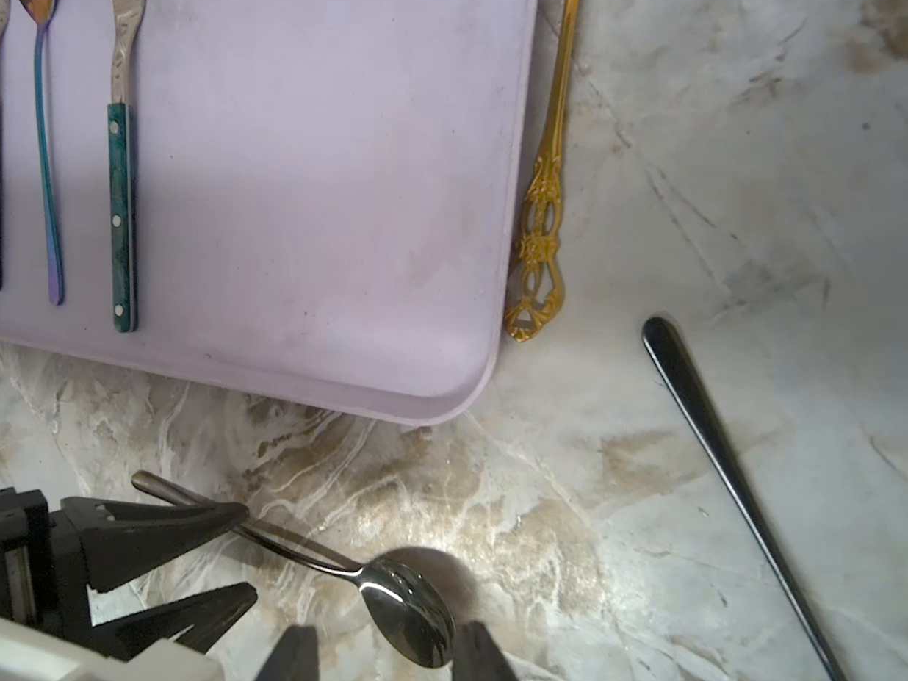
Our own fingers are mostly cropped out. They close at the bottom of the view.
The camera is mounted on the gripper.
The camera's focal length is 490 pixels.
| jaw alignment to the teal handle at (120, 115) | left 0.146 m; up 0.083 m |
| hand lateral shift for the gold fork at (537, 302) | right 0.058 m |
| up-down alignment to the gold fork at (537, 302), tool frame | up 0.022 m |
